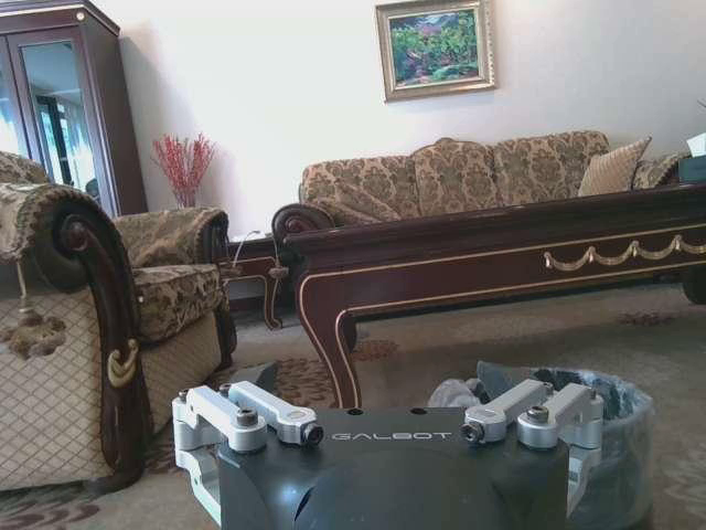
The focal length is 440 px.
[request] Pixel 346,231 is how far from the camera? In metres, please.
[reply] 1.00 m
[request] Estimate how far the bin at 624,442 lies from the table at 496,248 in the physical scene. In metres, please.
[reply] 0.64 m
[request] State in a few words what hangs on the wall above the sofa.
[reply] A gold-framed painting
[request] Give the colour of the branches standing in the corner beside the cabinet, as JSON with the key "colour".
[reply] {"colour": "red"}
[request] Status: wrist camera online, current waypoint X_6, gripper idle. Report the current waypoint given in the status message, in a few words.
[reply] Waypoint X_6
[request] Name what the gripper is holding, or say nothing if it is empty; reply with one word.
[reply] Nothing
